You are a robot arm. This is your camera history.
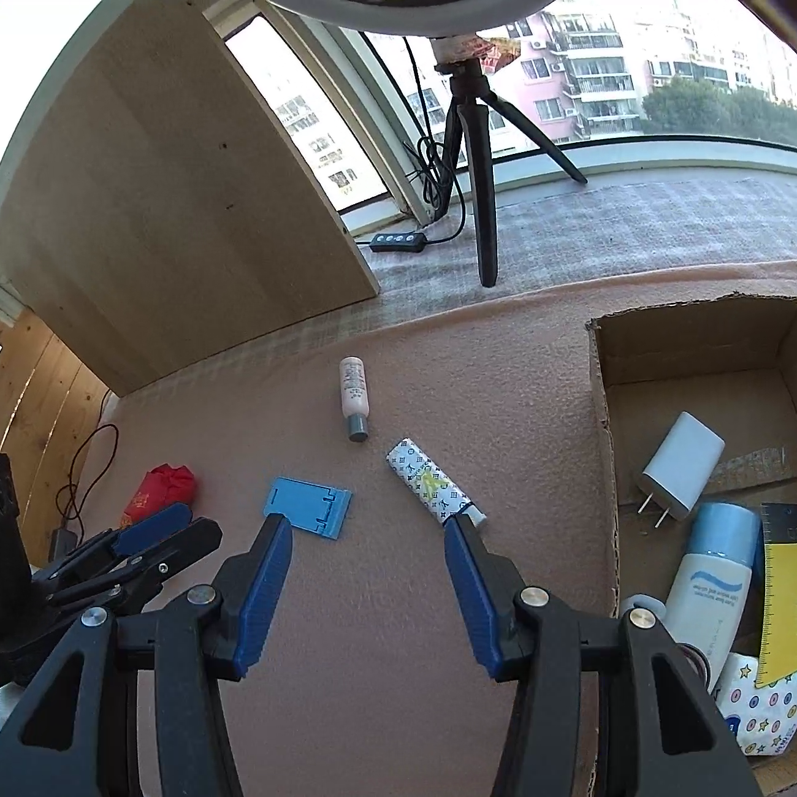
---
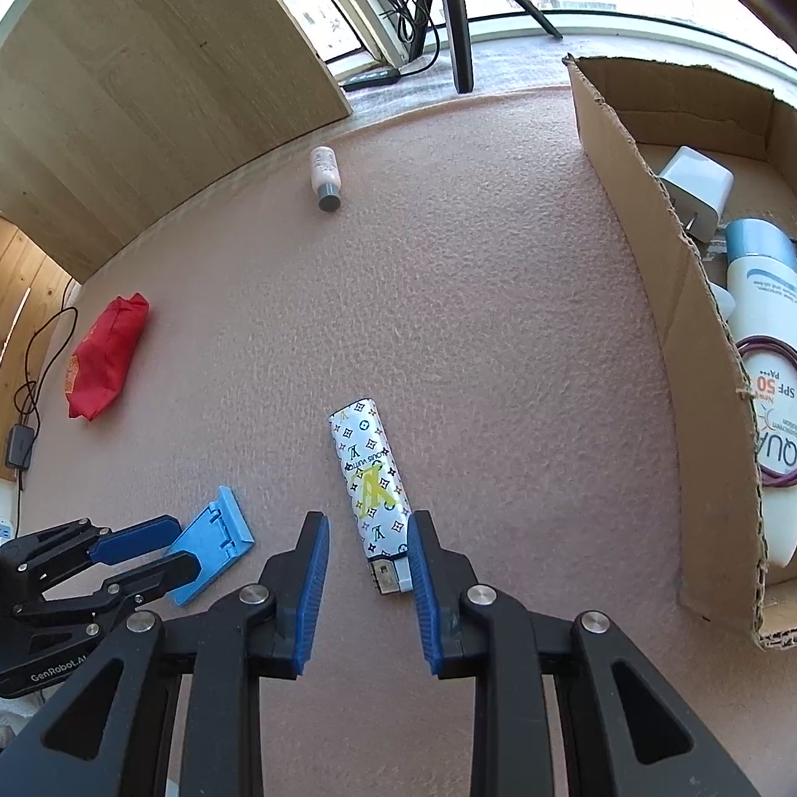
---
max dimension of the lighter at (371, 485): 0.08 m
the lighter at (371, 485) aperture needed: 0.02 m
